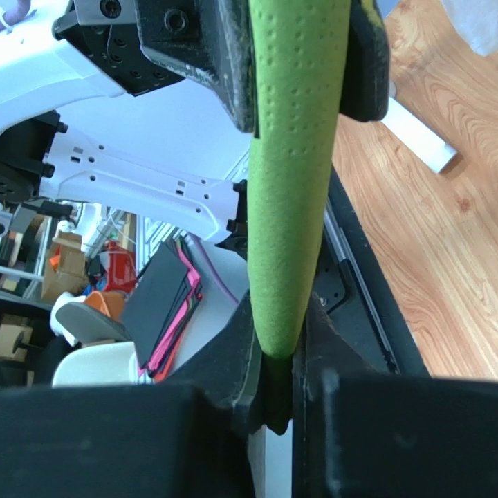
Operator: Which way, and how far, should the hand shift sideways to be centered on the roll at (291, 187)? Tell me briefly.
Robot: Roughly 0.3 cm to the right.
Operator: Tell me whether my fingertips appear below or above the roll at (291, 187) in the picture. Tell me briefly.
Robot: In the picture, the fingertips are below the roll at (291, 187).
